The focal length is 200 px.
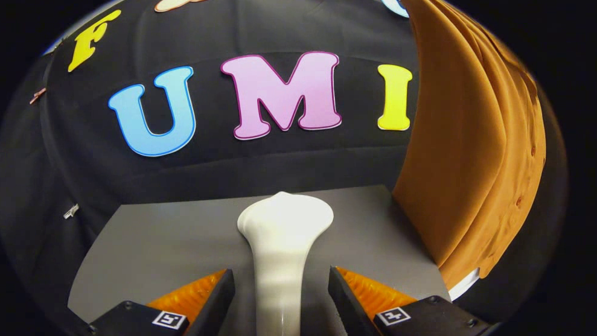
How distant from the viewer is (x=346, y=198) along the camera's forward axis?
0.291 metres

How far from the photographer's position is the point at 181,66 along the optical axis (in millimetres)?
450

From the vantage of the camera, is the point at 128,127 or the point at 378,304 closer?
the point at 378,304

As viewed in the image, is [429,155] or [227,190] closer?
[429,155]

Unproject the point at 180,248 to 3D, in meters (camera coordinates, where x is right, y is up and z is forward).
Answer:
(-0.160, -0.122, 0.211)

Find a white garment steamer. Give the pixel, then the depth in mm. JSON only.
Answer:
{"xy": [283, 249], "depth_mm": 179}

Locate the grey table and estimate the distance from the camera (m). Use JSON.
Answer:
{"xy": [162, 249], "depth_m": 0.206}

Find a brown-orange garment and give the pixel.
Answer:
(469,146)

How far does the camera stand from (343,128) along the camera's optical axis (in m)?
0.692

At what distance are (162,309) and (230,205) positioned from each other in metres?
0.235

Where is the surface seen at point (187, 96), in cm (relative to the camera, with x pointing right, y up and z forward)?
(-33.3, 26.9, 50.7)

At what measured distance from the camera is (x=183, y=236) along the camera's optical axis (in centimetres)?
23.0

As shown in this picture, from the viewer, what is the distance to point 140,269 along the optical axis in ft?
0.552

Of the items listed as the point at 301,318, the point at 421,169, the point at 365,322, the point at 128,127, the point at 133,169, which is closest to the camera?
the point at 365,322

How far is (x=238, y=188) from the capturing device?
0.718 meters

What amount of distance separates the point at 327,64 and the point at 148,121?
623 mm

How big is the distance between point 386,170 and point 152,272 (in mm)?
894

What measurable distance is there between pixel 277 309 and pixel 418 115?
0.255m

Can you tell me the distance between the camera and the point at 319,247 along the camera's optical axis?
0.707 feet

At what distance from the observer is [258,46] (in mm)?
485
